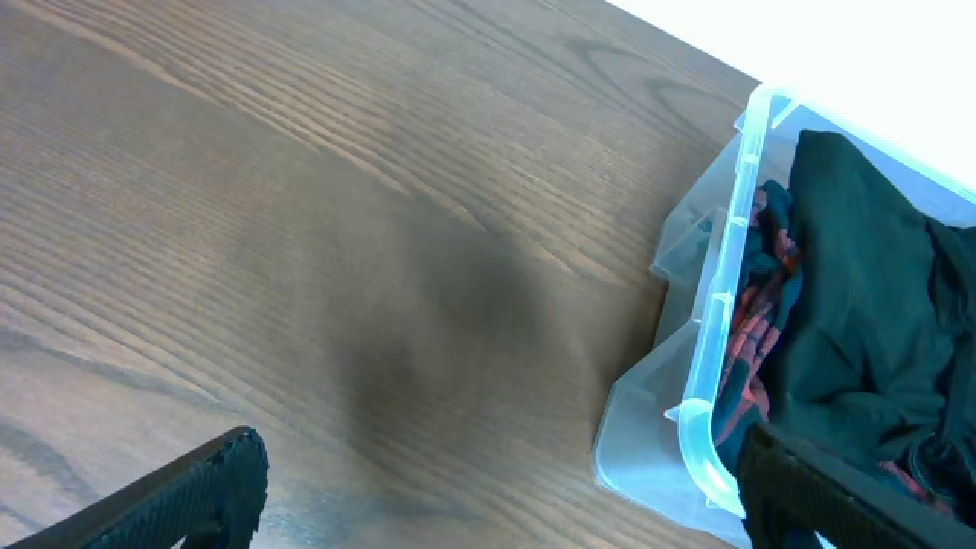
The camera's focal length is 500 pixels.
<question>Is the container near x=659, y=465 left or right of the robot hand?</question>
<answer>Should be right.</answer>
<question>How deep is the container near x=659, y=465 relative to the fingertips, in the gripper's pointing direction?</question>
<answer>Still 11.2 centimeters.</answer>
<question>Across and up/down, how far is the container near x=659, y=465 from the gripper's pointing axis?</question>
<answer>It's 8.6 centimeters right and 12.5 centimeters down.</answer>
